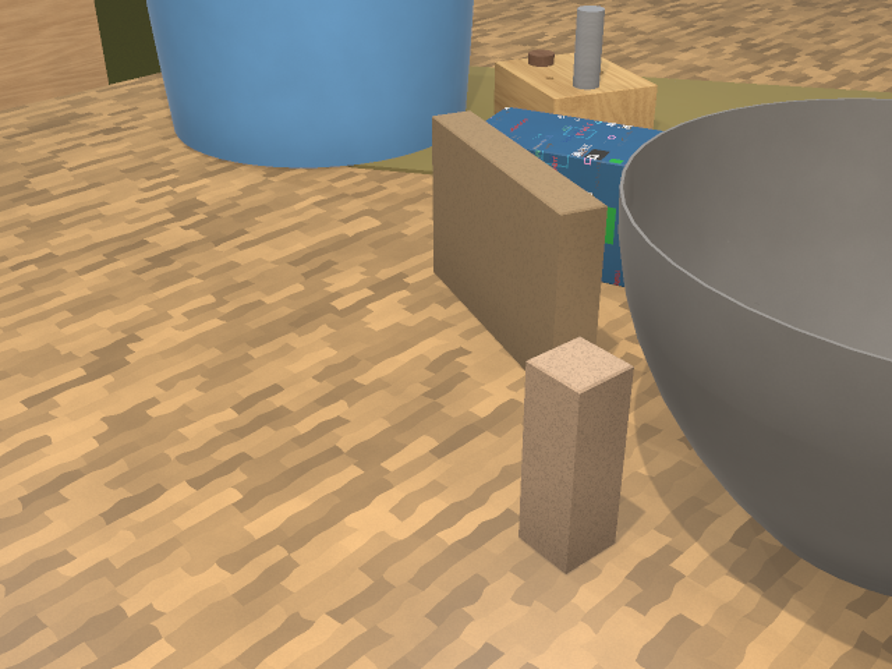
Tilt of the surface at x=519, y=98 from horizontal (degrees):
90
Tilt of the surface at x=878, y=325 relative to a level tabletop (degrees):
54
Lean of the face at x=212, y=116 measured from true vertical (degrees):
4
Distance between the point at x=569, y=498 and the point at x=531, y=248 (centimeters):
14
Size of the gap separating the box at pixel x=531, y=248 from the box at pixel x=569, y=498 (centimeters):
8
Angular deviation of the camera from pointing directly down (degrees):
59
